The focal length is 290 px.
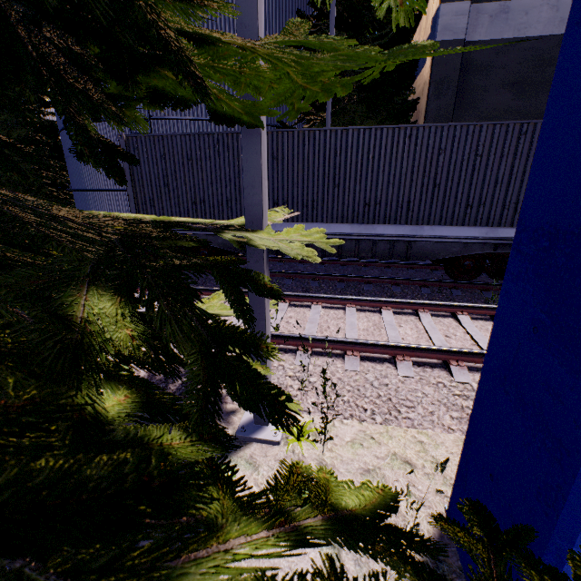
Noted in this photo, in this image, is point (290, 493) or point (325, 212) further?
point (325, 212)

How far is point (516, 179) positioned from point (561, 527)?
8.05m

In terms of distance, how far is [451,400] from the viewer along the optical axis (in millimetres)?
3818

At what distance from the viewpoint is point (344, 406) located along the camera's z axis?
149 inches

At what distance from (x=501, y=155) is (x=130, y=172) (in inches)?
395

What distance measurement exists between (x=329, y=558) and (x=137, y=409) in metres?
0.71

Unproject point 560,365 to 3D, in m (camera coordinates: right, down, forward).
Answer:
(1.26, 0.35, 1.35)

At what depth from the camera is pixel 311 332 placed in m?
5.48

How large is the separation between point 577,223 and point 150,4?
1.94 metres

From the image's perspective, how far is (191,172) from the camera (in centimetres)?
843

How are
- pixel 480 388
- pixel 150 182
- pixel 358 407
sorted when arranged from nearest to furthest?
pixel 480 388 < pixel 358 407 < pixel 150 182

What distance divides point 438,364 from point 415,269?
20.8 ft

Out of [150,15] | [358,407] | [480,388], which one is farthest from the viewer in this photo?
[358,407]

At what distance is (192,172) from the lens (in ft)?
27.7

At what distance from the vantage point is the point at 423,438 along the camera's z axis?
335cm

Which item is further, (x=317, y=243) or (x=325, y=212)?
(x=325, y=212)

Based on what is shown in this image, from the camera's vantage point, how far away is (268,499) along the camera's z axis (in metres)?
0.99

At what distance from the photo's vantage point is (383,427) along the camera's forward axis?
11.5ft

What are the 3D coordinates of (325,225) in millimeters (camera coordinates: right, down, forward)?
(976, -1812, 8109)

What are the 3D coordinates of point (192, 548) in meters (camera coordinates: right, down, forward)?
(-0.24, 0.62, 0.70)

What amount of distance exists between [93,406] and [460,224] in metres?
8.62

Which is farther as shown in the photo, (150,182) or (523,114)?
(523,114)

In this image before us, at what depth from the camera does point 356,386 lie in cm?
409
